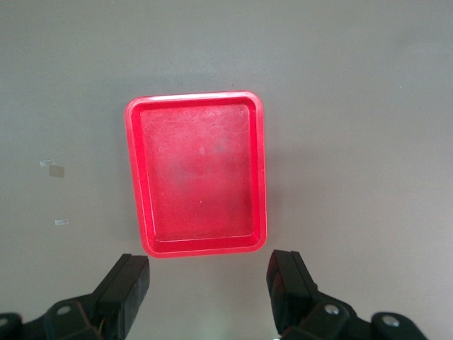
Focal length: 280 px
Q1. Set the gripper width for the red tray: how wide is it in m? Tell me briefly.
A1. The estimated width of the red tray is 0.263 m.

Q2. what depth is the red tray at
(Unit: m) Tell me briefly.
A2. The red tray appears at a camera distance of 0.560 m.

